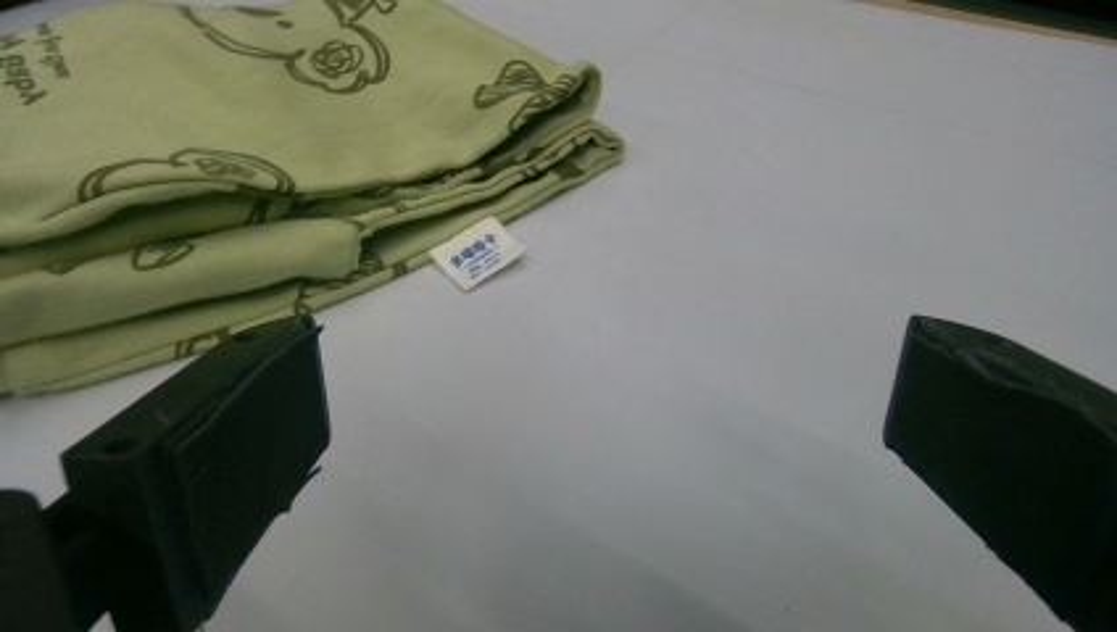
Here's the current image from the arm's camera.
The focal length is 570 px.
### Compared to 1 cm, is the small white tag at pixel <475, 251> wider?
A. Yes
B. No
A. Yes

